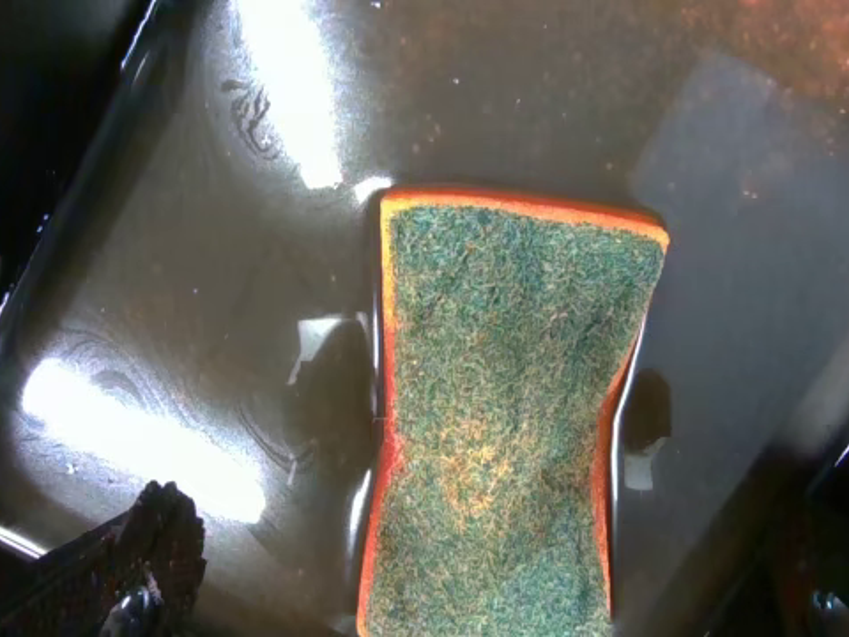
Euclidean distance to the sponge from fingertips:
47 mm
